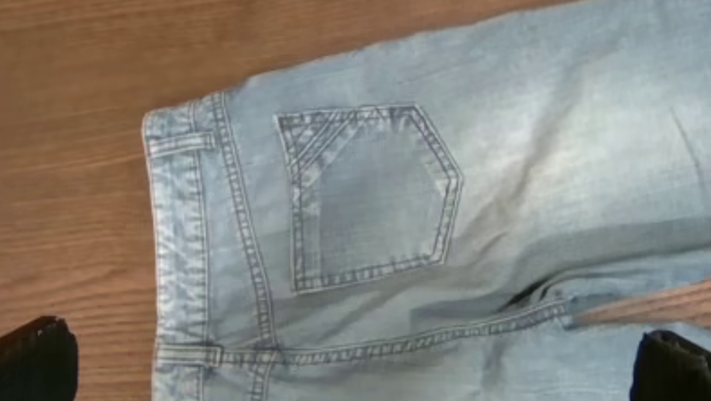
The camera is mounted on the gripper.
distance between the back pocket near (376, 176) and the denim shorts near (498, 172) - 9.0 cm
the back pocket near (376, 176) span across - 12.6 cm
